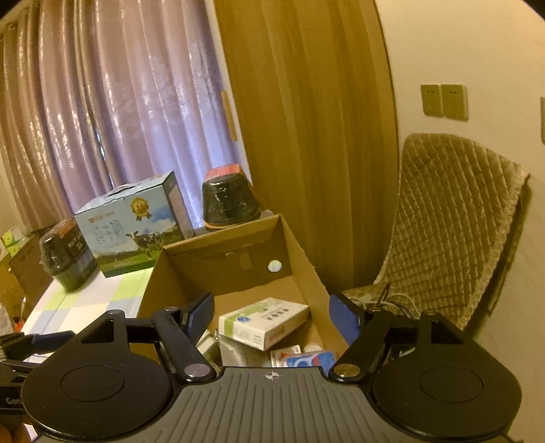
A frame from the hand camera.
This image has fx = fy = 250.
the spot at pixel <416, 47> depth (from camera)	47.4 cm
camera range to the spot at pixel <366, 117>	69.6 cm
range to the spot at pixel <172, 87>	121.7 cm
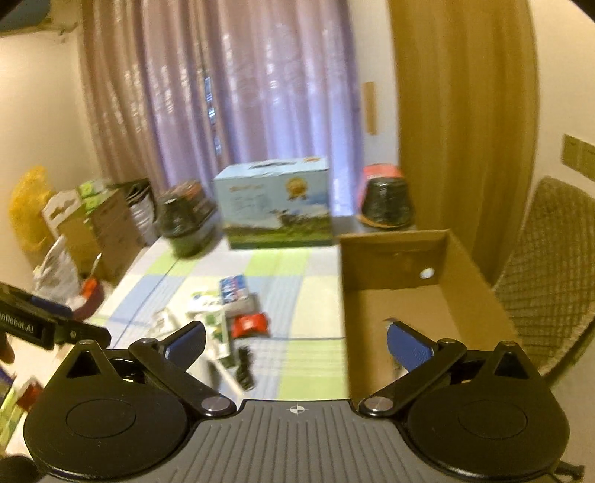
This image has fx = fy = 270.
the spot at pixel <140, 140> depth (from camera)	147.8 cm
camera range to the spot at pixel <255, 61>	125.6 cm
range to the spot at pixel <283, 90>	132.3 cm
